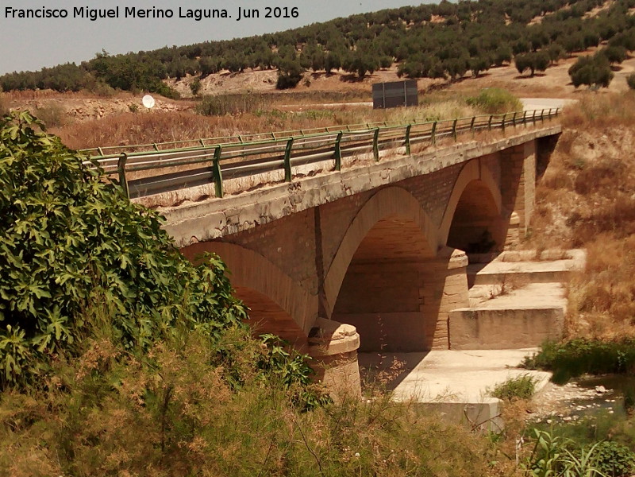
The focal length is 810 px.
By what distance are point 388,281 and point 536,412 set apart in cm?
698

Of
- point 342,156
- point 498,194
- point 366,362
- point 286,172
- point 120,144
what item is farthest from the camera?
point 498,194

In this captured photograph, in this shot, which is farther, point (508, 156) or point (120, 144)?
point (508, 156)

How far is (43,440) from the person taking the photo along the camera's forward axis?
4.75m

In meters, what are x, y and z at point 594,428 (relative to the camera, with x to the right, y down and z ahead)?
(4.08, 2.81, 11.97)

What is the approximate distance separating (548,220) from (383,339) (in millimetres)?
11381

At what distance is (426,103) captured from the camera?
32406mm

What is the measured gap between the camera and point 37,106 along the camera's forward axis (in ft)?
80.7

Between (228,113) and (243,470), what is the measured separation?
21.0 m

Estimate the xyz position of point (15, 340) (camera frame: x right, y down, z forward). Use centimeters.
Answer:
(-187, 63, 502)

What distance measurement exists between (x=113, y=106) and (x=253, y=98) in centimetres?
608

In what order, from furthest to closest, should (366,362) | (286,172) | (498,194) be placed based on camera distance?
1. (498,194)
2. (366,362)
3. (286,172)

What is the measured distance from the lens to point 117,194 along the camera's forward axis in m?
6.24

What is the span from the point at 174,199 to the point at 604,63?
1936 inches

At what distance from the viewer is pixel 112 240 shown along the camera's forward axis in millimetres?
5789

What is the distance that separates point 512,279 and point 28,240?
19.0 meters

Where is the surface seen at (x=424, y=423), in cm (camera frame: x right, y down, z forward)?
(85, 146, 643)

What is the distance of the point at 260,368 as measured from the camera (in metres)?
6.88

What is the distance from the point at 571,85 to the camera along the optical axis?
169 ft

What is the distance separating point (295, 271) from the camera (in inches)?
410

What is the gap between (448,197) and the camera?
19.7 m

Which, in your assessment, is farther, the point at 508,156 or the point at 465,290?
the point at 508,156

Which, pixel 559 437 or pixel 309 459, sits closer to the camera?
pixel 309 459
